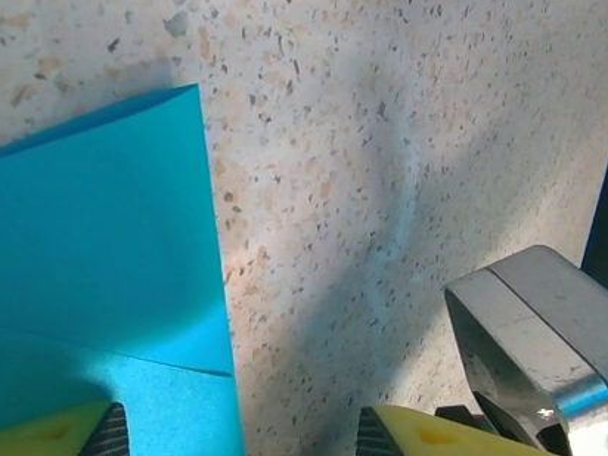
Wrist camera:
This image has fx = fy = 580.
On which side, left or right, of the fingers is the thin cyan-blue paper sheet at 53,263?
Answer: Left
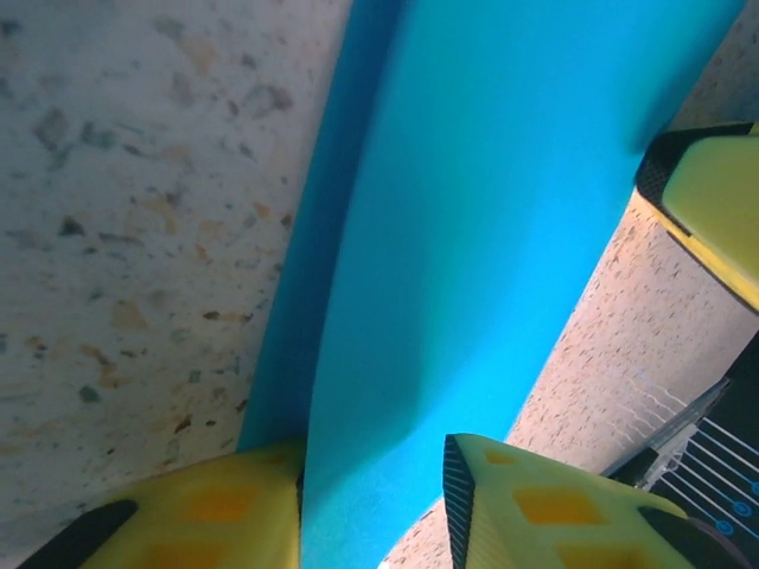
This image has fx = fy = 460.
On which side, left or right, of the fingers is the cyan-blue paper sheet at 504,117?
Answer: Right
